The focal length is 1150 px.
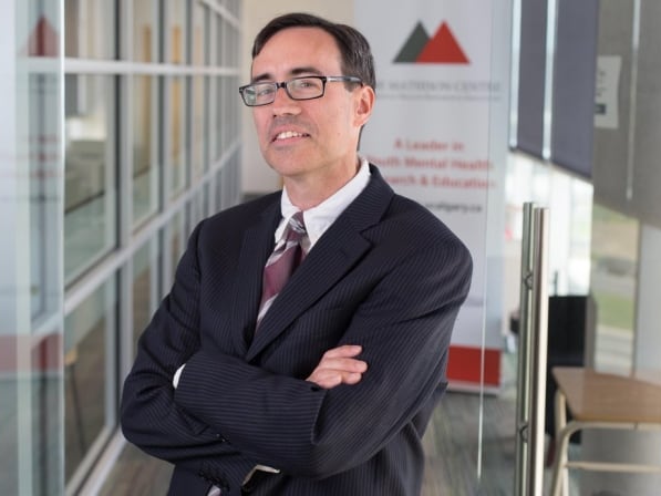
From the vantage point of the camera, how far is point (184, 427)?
1.61m

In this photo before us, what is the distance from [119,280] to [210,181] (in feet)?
10.5

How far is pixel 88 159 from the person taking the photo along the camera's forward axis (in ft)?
13.5

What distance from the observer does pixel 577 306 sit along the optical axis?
2.26 metres

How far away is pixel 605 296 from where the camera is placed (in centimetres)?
226

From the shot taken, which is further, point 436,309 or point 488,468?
point 488,468

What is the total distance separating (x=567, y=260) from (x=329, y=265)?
2.46ft

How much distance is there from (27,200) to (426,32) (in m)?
1.28

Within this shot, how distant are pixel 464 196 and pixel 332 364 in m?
1.34

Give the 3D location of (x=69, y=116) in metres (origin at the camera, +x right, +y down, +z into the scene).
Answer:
(-0.87, -0.44, 3.80)

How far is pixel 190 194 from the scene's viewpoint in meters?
6.36

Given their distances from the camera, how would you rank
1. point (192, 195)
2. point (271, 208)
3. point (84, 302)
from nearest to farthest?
1. point (271, 208)
2. point (84, 302)
3. point (192, 195)

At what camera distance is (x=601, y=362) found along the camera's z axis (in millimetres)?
2287

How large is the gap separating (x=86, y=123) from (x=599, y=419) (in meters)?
2.37

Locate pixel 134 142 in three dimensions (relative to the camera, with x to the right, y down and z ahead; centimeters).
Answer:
(-81, -44, 471)

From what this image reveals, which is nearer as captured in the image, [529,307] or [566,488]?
[529,307]

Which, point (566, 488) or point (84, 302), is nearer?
point (566, 488)

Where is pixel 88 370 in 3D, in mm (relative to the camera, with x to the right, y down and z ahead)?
(-900, 454, 4231)

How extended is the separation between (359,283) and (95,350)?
111 inches

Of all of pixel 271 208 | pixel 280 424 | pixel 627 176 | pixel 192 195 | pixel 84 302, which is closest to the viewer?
pixel 280 424

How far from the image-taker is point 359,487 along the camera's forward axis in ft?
5.26

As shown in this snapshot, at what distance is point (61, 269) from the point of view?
6.27 feet

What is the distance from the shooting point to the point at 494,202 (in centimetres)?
218
